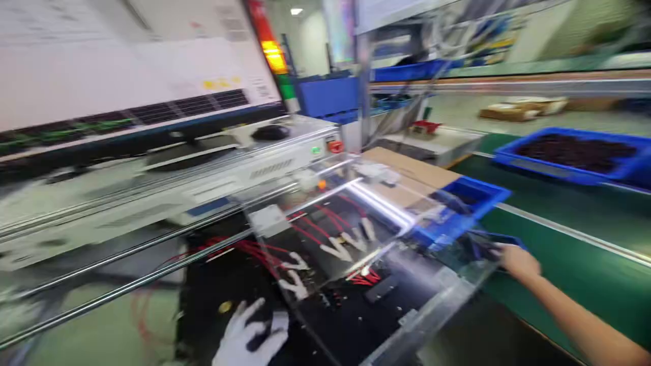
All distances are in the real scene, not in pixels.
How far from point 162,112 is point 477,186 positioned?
2.867 ft

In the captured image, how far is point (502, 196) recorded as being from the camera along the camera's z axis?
20.98 inches

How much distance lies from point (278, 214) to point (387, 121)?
105.5 centimetres

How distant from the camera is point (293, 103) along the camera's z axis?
1.430 ft

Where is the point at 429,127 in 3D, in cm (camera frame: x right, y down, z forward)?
(59.4, -46.0, 93.9)

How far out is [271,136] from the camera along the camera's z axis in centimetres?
38.0

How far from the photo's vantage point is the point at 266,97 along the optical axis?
1.191 feet

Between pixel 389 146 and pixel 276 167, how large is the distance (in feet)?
2.663

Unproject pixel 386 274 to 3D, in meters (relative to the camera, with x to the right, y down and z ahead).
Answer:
(0.153, 0.310, 0.425)

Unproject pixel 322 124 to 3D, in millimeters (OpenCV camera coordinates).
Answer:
(-17, -213, 418)

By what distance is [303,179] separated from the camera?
1.212 feet

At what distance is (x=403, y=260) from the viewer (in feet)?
1.482

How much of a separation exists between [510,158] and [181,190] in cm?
133.0

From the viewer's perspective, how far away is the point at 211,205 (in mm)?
316

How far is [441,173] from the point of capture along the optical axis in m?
0.659

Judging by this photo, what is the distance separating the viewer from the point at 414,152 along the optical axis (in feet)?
2.807
